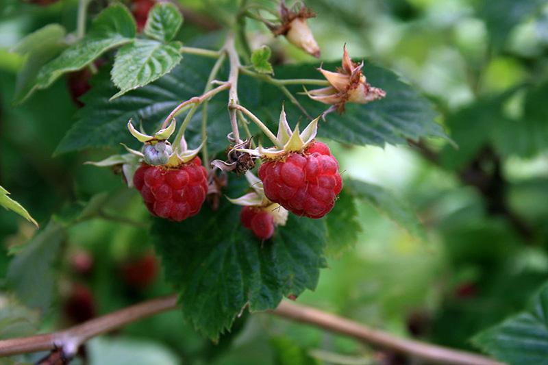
[request] Report the depth value at the green stem @ (198, 102). (Unit: cm)
[reply] About 15.9 cm.
[request] The ripe red raspberry @ (303, 181) or the surface at (288, 253): which one is farther away from the camera?
[reply] The surface at (288, 253) is deeper.
[request] Distance from the withered flower @ (346, 87) to the surface at (288, 253) in cm?
[reply] Just about 4.2 cm.
[request] distance from camera to the withered flower @ (346, 87) in cm?
[reply] It's 17.1 cm away.
[request] the depth at the surface at (189, 164) in cm?
[reply] Looks like 16.3 cm.
[request] Could you estimate how far the surface at (107, 35) is from the camera in cm?
[reply] The depth is 18.3 cm.
[request] How distant is the surface at (189, 164) from the green stem @ (198, 102) in cm?
[reply] It comes to 1.4 cm.
